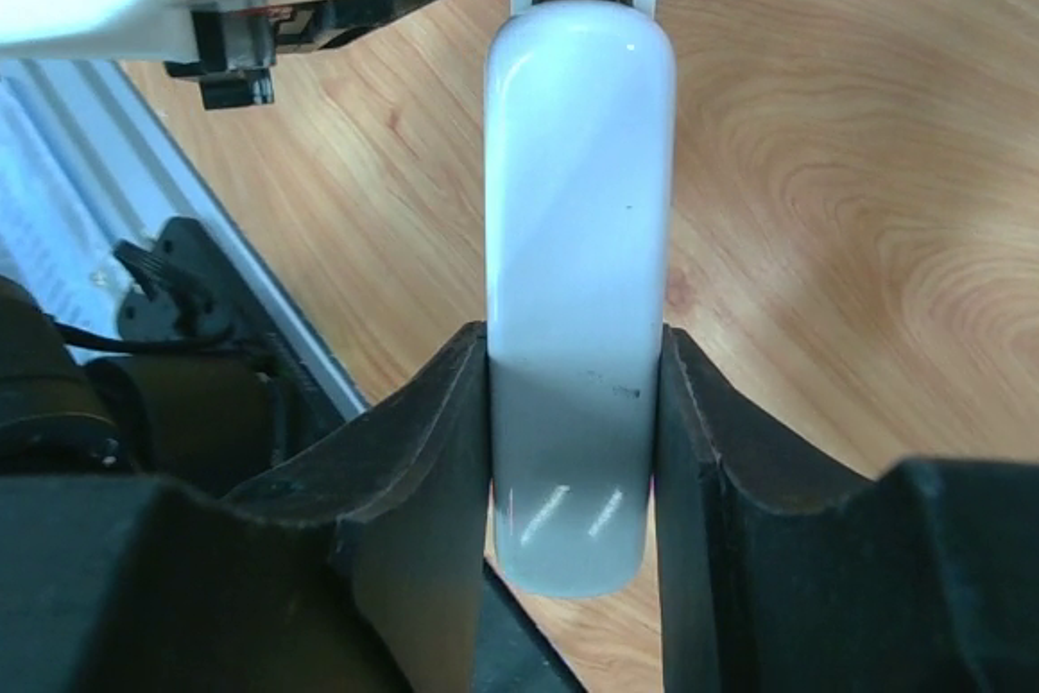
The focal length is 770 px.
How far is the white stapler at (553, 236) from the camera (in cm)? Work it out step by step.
Real size ≈ 2.7 cm
Edge pixels: (487, 233), (666, 242)
Size in the image = sqrt((666 - 487)^2 + (242 - 233)^2) = 179 px
Depth = focal length * real size / size in the image = 770 * 2.7 / 179 = 11.6 cm
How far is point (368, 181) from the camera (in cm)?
30.1
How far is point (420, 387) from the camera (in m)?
0.111
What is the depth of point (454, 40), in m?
0.284
